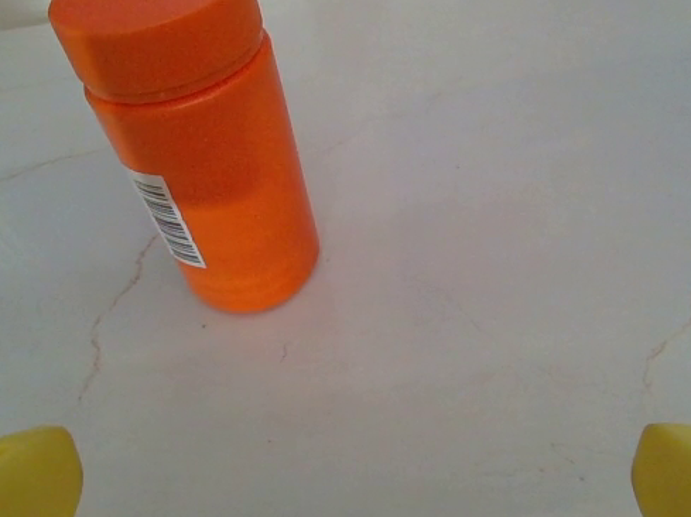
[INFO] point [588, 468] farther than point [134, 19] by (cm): 2.8
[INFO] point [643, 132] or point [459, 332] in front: point [459, 332]
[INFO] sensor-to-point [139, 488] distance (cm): 16.4
